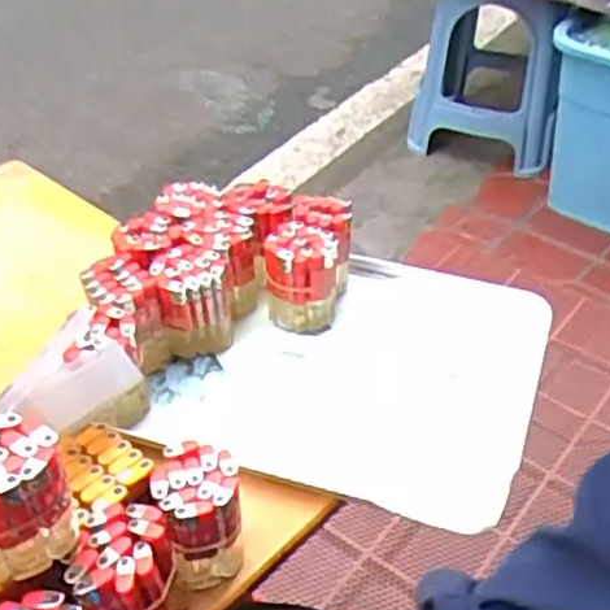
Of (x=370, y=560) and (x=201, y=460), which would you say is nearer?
(x=201, y=460)

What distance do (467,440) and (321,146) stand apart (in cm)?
157.6

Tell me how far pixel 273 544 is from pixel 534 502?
76.1 centimetres

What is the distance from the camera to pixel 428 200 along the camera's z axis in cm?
173.8

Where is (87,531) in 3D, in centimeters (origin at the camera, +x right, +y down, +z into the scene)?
(-12.7, 13.3, 47.4)

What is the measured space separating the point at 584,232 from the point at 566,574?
4.693ft

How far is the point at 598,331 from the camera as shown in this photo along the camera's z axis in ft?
4.87

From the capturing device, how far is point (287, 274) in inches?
26.21

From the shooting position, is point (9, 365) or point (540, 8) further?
point (540, 8)

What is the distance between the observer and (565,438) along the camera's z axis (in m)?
1.30

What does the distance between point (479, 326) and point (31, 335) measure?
1.246 ft

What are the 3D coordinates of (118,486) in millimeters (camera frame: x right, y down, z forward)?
(-114, 111, 498)

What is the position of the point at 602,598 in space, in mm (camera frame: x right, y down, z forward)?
(123, 121, 327)

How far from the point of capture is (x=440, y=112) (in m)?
1.82

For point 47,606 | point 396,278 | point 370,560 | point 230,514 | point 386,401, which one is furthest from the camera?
point 370,560

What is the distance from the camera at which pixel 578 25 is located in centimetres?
152.5

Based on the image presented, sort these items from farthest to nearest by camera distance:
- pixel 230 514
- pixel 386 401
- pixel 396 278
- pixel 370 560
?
pixel 370 560 → pixel 396 278 → pixel 386 401 → pixel 230 514

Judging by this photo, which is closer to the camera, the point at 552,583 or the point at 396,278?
the point at 552,583

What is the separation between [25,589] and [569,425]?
1052mm

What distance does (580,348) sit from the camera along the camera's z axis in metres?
1.45

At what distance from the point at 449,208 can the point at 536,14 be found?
16.39 inches

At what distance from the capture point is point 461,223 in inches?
68.30

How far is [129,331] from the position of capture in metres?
0.60
